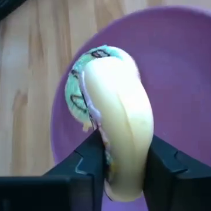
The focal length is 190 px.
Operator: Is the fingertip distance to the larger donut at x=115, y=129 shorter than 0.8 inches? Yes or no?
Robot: No
